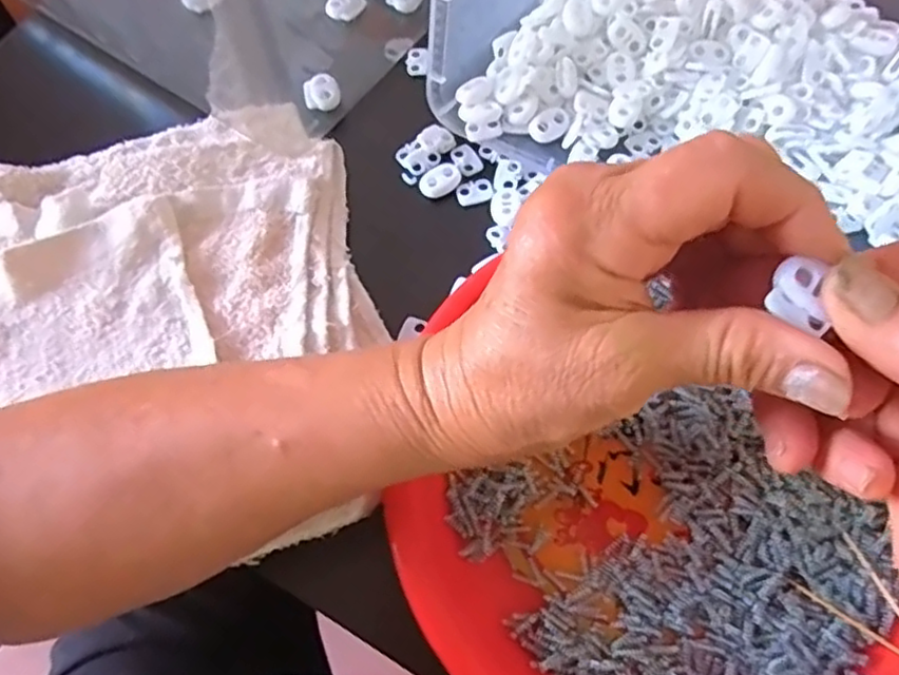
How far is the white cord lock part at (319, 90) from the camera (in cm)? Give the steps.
Endpoints: (321, 72), (321, 111)
Physical size ≈ 2.1 cm
Size in the image = 111 − 72 = 39 px
Focal length ≈ 700 px
Distance from the camera = focal length × physical size / size in the image = 700 × 2.1 / 39 = 37.7 cm
